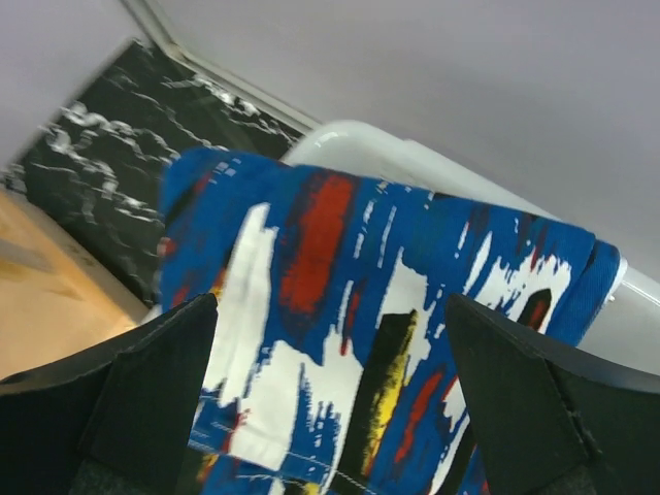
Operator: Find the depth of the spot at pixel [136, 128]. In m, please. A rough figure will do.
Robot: Around 0.46 meters
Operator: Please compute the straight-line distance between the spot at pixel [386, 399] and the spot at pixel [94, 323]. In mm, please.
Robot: Around 296 millimeters
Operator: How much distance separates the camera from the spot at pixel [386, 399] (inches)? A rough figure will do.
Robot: Around 9 inches
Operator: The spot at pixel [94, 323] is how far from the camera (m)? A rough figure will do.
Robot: Around 0.38 meters
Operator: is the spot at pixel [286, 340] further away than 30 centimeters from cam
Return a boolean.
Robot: False
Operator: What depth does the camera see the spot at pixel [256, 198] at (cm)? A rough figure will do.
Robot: Around 23 centimeters
